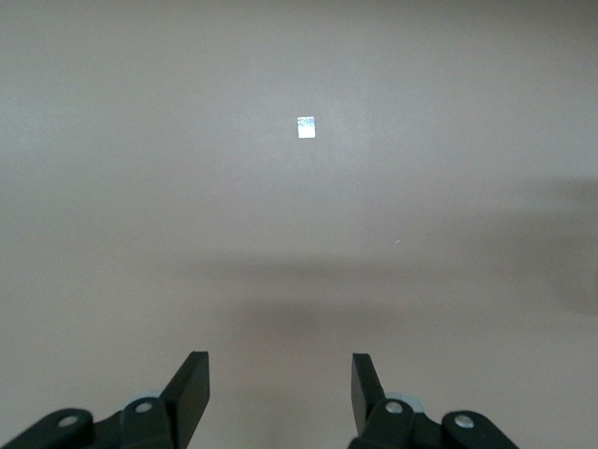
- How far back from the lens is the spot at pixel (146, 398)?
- about 11.5 centimeters
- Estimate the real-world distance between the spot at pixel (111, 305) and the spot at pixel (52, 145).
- about 26.9 centimeters
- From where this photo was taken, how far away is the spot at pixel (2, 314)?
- about 61.7 centimeters
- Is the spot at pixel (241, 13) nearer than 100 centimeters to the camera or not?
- yes
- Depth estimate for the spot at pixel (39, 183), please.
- about 58.7 centimeters
